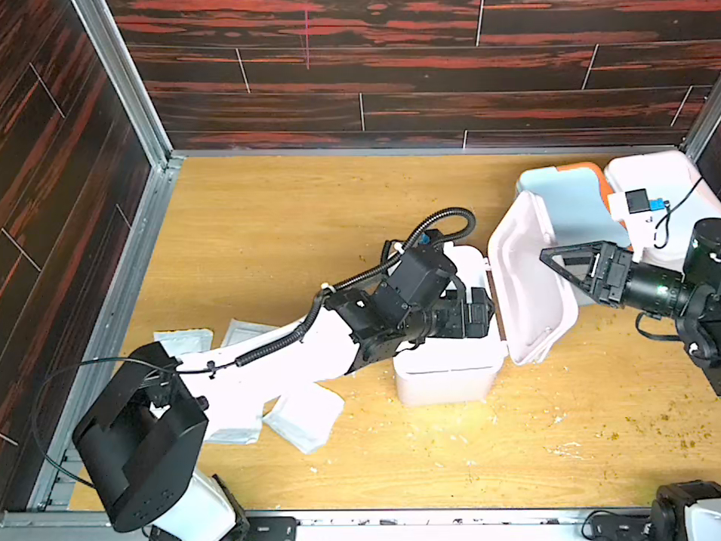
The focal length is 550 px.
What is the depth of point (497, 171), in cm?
120.0
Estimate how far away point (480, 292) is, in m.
0.740
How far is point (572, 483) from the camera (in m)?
0.810
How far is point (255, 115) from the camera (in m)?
1.173
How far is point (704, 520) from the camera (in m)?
0.619
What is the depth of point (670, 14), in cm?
99.8
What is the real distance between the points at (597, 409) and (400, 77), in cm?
68.4
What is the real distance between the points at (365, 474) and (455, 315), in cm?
29.3
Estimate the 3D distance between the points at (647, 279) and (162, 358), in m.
0.522
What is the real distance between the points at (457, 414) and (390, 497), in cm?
15.8
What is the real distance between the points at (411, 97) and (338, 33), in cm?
20.4
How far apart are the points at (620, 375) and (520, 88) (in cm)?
56.4
